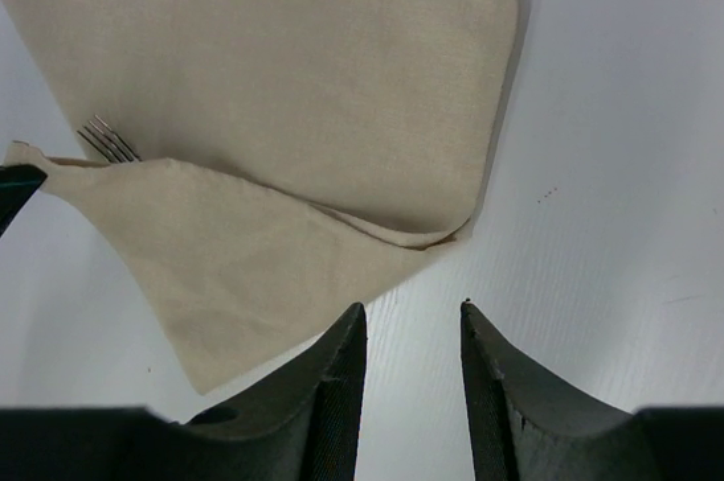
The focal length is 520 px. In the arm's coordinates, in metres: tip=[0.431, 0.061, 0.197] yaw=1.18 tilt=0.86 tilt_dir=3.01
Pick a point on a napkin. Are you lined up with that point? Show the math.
Napkin: pixel (305, 95)
Going straight down, the gripper lands at: (499, 258)
Gap right in the picture ≈ -0.131 m
Gap up in the picture ≈ 0.110 m
Picture right, in the arm's axes = (cos(yaw), sin(yaw)) = (cos(1.18), sin(1.18)) = (0.381, 0.925)
Picture up, in the arm's axes = (-sin(yaw), cos(yaw)) = (-0.925, 0.381)
Move = gap right · picture right + gap up · picture up = -0.131 · (0.381, 0.925) + 0.110 · (-0.925, 0.381) = (-0.152, -0.079) m
New position = tip + move = (0.431, 0.061) + (-0.152, -0.079) = (0.279, -0.018) m
Distance to move = √((-0.152)² + (-0.079)²) = 0.171 m
Lined up (within 0.02 m)? 0.171 ≥ 0.02, so no
